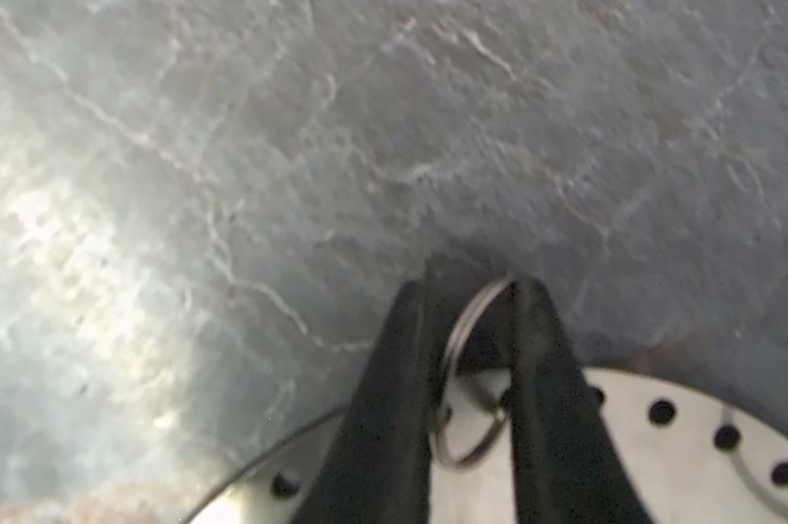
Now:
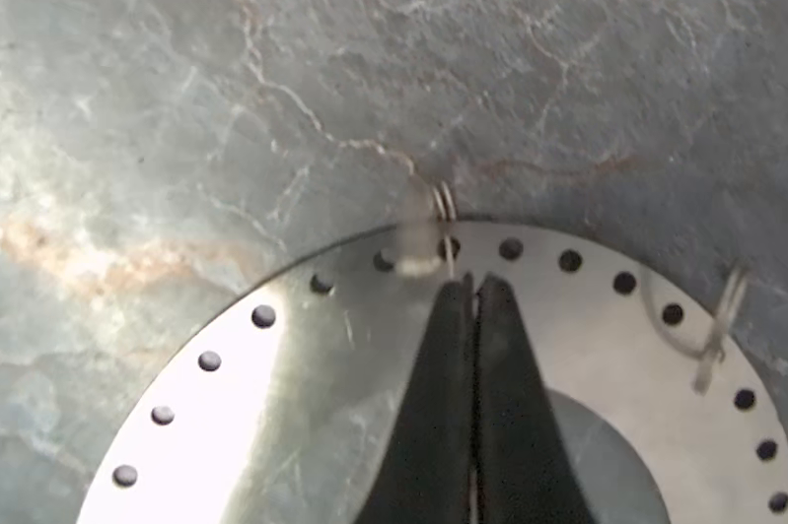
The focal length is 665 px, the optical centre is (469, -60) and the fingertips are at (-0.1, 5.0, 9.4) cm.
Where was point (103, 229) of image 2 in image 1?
[39, 477]
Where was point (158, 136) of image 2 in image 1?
[103, 358]
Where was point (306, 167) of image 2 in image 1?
[291, 381]
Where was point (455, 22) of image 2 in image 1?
[468, 188]
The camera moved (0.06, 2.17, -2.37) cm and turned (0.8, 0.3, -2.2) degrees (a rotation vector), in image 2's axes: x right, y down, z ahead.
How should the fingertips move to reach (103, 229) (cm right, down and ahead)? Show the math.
Same point in image 1: (39, 477)
Lens distortion: small
Without the rotation = (39, 477) rotated by (-0.8, -0.3, 2.2) degrees = (8, 477)
Disparity in y = 477 - 229 = 248 px
Pixels from centre = 477 - (-60) = 537 px
Depth = (focal length · move down - pixels from centre · move ahead) / disparity = (665 · 2.17 - 537 · (-2.37)) / 248 = (1443.05 - (-1272.69)) / 248 = 2715.74 / 248 = 11.0 cm
Right of the camera ≈ -6.1 cm
Down from the camera ≈ 4.4 cm
Offset = (right, down, depth) - fingertips = (-6.1, 4.4, 11.0) - (-0.1, 5.0, 9.4) = (-6.0, -0.6, 1.6) cm
Between the fingers? no
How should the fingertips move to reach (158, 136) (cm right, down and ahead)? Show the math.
Same point in image 1: (103, 358)
Lens distortion: small
Without the rotation = (103, 358) rotated by (-0.8, -0.3, 2.2) degrees = (79, 358)
Disparity in y = 358 - 136 = 222 px
Pixels from centre = 358 - (-60) = 418 px
Depth = (focal length · move down - pixels from centre · move ahead) / disparity = (665 · 2.17 - 418 · (-2.37)) / 222 = (1443.05 - (-990.66)) / 222 = 2433.71 / 222 = 11.0 cm
Right of the camera ≈ -5.1 cm
Down from the camera ≈ 3.0 cm
Offset = (right, down, depth) - fingertips = (-5.1, 3.0, 11.0) - (-0.1, 5.0, 9.4) = (-5.0, -2.0, 1.6) cm
Between the fingers? no
